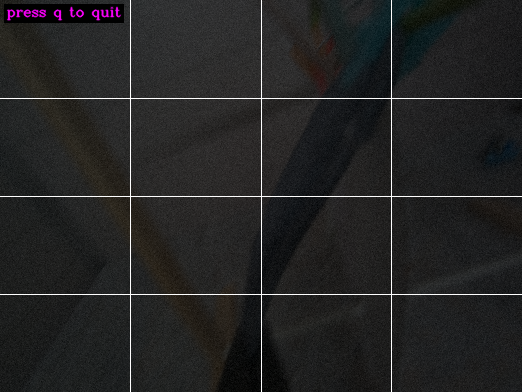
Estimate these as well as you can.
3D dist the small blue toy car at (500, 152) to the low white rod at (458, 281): 30 cm
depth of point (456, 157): 46 cm
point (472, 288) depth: 25 cm
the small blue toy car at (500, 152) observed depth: 41 cm
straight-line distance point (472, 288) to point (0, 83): 86 cm
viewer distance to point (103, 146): 17 cm
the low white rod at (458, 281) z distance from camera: 26 cm
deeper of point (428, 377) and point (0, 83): point (0, 83)
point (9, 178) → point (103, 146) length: 49 cm
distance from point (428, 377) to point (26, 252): 69 cm
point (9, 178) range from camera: 44 cm
